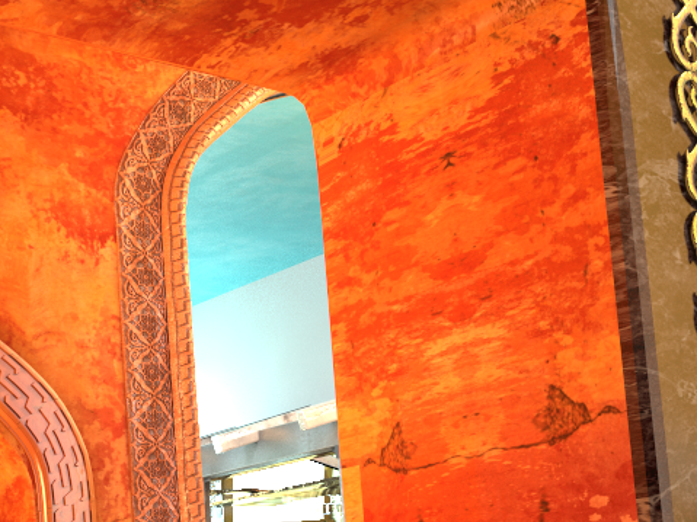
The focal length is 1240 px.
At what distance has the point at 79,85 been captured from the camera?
5780 mm

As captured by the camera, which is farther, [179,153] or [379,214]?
[179,153]

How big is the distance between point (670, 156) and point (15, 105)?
11.1ft

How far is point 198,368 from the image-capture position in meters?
13.9

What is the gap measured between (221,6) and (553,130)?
33.1 inches

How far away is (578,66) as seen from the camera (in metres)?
2.91

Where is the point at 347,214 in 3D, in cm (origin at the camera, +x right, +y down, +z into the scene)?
(0, -13, 358)

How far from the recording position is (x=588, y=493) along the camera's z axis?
2745mm

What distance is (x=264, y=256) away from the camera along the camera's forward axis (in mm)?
12273

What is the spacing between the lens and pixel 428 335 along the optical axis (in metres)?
3.25

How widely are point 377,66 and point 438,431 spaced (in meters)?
1.00

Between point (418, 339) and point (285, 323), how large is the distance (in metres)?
9.47

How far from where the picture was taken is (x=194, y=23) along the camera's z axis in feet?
10.8

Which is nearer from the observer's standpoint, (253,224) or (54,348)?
(54,348)

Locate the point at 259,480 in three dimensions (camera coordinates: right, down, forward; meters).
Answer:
(-0.85, 2.18, 12.73)

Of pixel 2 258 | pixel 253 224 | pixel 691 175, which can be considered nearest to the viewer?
pixel 691 175

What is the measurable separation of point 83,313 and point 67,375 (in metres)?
0.27

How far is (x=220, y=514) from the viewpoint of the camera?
12630 millimetres

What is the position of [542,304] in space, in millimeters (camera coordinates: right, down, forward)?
(445, 97, 2928)

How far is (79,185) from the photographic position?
5.66 metres

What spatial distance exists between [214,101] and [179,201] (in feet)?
1.91

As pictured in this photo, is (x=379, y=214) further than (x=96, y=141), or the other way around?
(x=96, y=141)

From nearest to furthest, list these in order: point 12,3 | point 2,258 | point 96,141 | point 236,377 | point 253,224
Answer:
1. point 12,3
2. point 2,258
3. point 96,141
4. point 253,224
5. point 236,377
